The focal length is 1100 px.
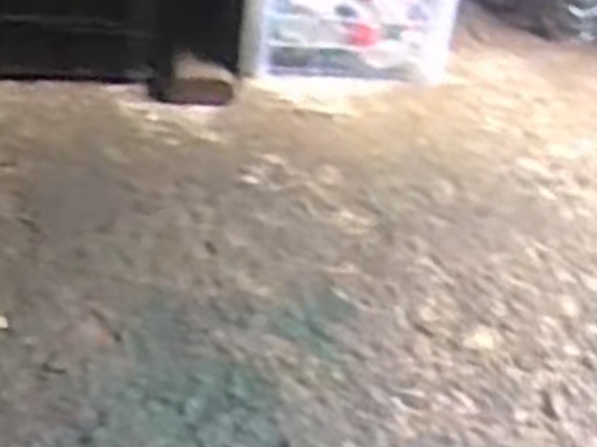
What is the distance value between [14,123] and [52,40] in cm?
15.1

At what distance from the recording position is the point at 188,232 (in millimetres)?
1356

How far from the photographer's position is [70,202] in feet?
4.49

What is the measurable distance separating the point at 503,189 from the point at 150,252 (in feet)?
1.59

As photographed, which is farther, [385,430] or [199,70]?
[199,70]

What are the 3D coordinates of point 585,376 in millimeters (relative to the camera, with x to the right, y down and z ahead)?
(320, 172, 1244)

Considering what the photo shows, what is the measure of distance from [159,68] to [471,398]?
2.172ft

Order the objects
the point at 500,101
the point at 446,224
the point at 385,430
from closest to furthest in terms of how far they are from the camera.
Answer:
1. the point at 385,430
2. the point at 446,224
3. the point at 500,101

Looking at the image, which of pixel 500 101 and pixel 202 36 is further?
pixel 500 101

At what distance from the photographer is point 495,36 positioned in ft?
5.93

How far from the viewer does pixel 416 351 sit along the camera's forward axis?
1.24 meters

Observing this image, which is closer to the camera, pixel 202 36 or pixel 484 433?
pixel 484 433

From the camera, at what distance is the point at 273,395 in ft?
3.83

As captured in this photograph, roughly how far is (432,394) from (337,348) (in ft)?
0.38

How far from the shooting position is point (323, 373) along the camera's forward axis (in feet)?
3.93

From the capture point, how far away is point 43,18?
60.42 inches

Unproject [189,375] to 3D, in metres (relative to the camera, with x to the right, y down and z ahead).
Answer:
(-0.117, 0.163, 1.174)

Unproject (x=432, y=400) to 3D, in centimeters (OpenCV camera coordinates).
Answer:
(14.3, 19.1, 118.7)

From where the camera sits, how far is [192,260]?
4.333 ft

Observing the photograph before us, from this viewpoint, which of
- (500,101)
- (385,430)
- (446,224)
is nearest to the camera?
(385,430)

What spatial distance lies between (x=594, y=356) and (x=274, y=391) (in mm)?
378

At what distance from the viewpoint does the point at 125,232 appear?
1345 mm

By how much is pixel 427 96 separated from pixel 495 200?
0.818 ft
